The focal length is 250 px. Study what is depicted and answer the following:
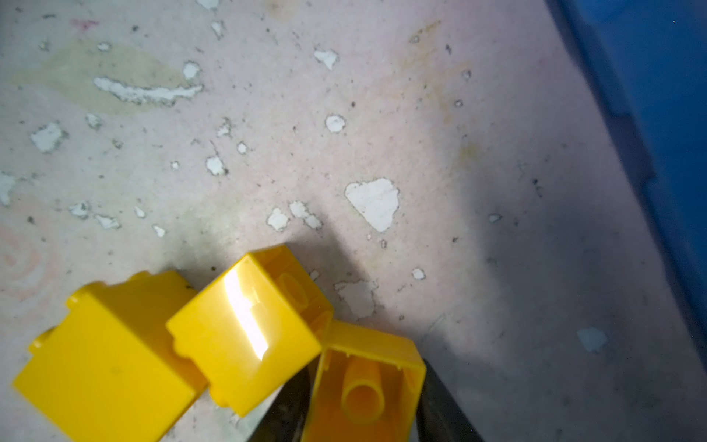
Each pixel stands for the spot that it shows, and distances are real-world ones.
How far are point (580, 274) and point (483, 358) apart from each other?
4.9 cm

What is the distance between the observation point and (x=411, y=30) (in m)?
0.096

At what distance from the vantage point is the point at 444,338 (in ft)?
0.319

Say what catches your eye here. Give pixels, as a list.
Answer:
- yellow lego (363, 387)

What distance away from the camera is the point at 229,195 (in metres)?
0.096

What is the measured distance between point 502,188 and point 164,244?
133 millimetres

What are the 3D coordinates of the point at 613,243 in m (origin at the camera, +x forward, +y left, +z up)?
(0.098, -0.102, -0.006)

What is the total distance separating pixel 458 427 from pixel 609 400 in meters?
0.085

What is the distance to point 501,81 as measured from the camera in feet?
0.317

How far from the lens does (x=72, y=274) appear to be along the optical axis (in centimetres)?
9.6

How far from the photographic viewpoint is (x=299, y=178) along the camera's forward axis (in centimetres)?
9.6

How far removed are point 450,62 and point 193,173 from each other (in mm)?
107

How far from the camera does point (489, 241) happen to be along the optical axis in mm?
97

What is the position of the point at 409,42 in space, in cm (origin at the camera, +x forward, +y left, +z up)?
(9.6, -2.1, 6.7)

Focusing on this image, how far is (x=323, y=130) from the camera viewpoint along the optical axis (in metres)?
0.096
